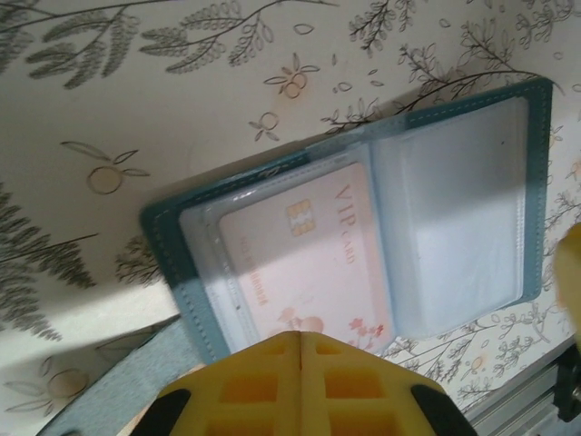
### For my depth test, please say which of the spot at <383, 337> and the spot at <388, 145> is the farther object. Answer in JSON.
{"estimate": "spot at <383, 337>"}

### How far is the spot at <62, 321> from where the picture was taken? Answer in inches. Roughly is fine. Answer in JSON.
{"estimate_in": 4}

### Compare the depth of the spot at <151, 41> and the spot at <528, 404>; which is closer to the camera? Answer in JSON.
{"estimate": "spot at <151, 41>"}

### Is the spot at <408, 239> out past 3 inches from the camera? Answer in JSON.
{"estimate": true}

